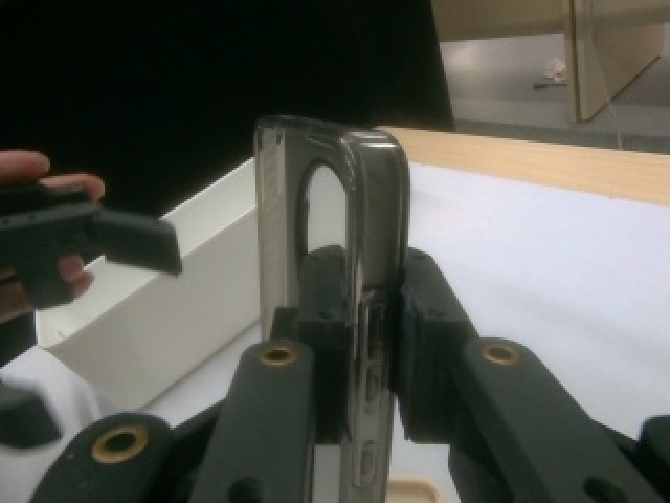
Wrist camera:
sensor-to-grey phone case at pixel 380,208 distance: 82 mm
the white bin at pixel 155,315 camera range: 335 mm
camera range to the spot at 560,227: 356 mm
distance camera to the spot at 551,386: 63 mm
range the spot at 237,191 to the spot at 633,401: 341 mm
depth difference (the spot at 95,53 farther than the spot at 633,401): 705 mm
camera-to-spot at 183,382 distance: 367 mm
